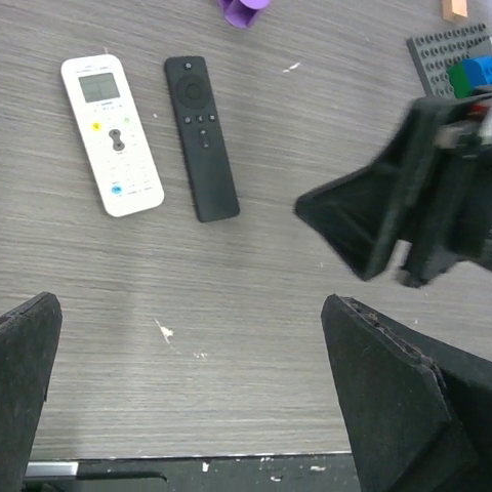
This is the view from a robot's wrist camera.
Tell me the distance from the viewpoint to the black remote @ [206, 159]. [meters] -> The black remote @ [206, 159] sits about 0.392 m away.
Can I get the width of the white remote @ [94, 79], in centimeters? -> 4.8 cm wide.
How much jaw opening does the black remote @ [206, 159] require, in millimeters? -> Looks like 38 mm.
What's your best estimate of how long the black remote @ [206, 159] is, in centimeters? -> That's around 15.0 cm.
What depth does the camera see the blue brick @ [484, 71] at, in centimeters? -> The blue brick @ [484, 71] sits about 48.2 cm away.
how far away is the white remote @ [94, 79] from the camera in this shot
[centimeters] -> Roughly 35.4 cm.
